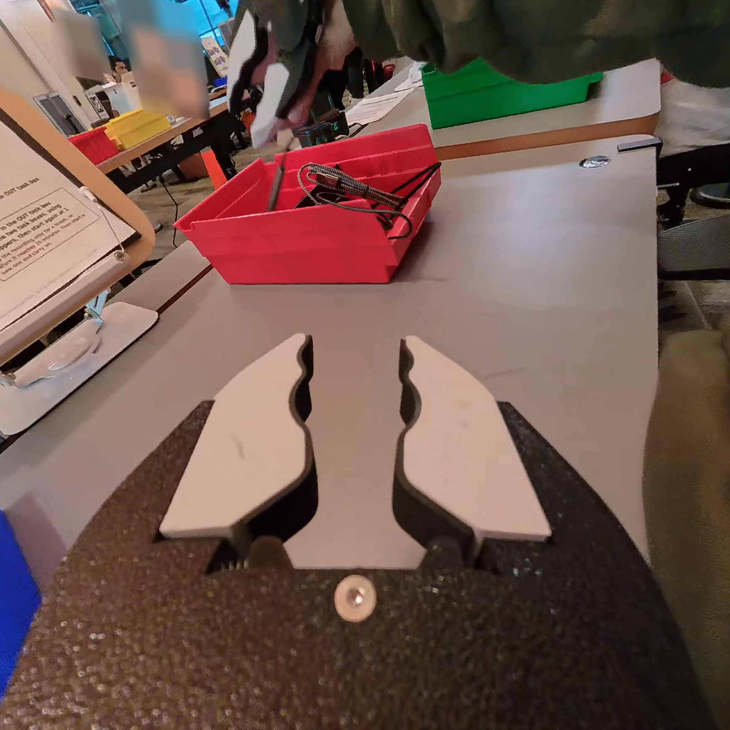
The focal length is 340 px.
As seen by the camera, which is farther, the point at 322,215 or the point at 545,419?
the point at 322,215

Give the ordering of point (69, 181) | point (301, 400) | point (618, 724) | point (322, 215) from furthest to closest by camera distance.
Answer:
point (69, 181) → point (322, 215) → point (301, 400) → point (618, 724)

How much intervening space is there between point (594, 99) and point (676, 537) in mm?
714

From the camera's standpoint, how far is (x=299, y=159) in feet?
1.72

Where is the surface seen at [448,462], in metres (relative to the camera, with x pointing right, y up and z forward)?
(0.018, -0.022, 0.075)

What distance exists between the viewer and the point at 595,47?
0.28m

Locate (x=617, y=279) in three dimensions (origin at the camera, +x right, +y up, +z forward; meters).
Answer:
(0.225, 0.076, 0.307)

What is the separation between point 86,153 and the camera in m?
1.41

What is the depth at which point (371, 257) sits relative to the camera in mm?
370

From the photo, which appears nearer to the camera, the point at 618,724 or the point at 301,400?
the point at 618,724

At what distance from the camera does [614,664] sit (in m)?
0.04

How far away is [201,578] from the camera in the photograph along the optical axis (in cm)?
5.3

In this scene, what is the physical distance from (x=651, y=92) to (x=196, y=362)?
781 mm

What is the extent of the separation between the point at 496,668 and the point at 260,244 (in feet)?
1.43

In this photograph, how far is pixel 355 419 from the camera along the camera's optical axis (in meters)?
0.28

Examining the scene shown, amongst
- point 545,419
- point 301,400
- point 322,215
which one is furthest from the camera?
point 322,215

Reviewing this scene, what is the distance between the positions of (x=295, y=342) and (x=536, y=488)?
0.08 meters

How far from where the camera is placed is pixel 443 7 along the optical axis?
28.1 centimetres

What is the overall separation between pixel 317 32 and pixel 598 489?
42.6cm

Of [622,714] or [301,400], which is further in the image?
[301,400]

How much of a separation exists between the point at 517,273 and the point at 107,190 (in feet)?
1.64

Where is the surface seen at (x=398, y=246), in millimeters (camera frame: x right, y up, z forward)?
(36, 127, 364)

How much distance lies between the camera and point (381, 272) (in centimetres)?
38.3
